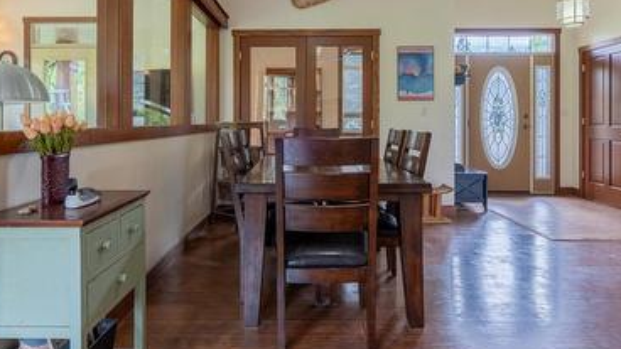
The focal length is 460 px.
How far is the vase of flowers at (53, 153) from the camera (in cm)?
153.7
